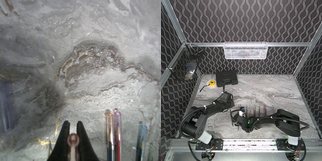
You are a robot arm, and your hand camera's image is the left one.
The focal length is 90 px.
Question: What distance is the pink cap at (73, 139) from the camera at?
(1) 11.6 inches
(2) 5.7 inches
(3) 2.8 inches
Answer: 3

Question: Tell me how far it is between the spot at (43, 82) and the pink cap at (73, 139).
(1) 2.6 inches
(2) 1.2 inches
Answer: 1

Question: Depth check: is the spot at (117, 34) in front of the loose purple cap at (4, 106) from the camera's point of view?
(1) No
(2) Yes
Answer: 1

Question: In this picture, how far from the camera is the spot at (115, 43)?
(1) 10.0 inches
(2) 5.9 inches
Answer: 2

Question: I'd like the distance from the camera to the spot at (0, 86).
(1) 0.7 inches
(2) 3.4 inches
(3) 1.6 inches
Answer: 2

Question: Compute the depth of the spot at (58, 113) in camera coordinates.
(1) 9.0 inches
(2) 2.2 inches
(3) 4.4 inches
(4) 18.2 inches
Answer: 3

